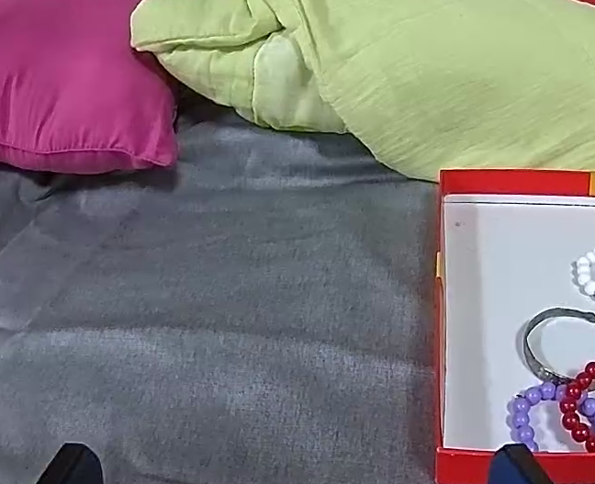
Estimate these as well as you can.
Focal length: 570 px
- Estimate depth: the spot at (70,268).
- 46.1 centimetres
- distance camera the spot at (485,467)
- 23.3 centimetres
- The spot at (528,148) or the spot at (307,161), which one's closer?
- the spot at (528,148)
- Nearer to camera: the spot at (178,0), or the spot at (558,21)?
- the spot at (558,21)
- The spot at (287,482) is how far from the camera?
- 25.9 centimetres
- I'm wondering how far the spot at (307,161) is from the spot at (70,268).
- 24.4 centimetres
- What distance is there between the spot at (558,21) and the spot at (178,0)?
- 35.2 centimetres
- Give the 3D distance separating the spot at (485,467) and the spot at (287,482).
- 9.7 centimetres
